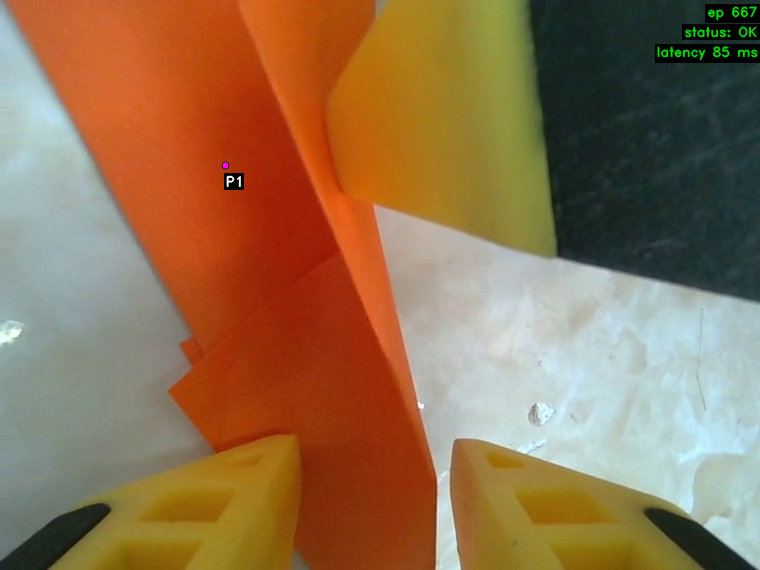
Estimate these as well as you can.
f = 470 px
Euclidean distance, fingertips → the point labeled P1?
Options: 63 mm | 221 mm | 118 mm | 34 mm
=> 63 mm
